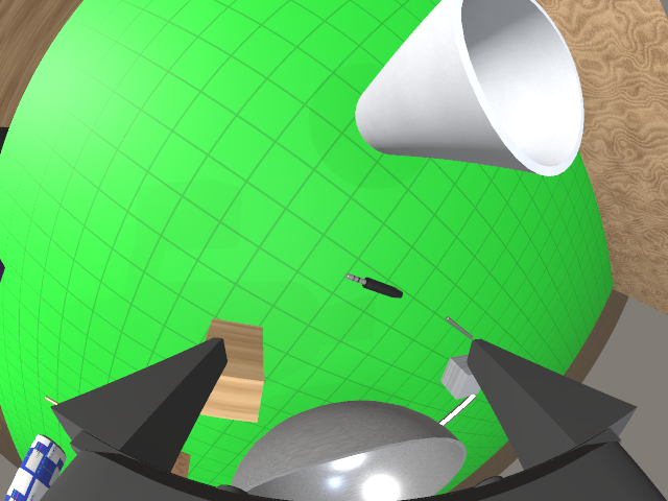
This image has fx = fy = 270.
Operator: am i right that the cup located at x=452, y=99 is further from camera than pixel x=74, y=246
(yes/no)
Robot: no
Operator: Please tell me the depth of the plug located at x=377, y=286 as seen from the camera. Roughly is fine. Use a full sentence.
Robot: The camera is separated from the plug located at x=377, y=286 by 17 cm.
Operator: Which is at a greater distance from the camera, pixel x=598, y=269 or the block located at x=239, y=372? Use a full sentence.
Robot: Between pixel x=598, y=269 and the block located at x=239, y=372, the one lying at greater depth is pixel x=598, y=269.
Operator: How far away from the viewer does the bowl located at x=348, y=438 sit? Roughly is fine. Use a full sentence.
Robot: The camera is separated from the bowl located at x=348, y=438 by 12 cm.
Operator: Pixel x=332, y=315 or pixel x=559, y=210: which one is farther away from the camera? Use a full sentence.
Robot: Comparing pixel x=559, y=210 and pixel x=332, y=315, the more distant object is pixel x=559, y=210.
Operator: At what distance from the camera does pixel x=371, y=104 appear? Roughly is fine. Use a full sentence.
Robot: The range from the camera to pixel x=371, y=104 is 11 cm.
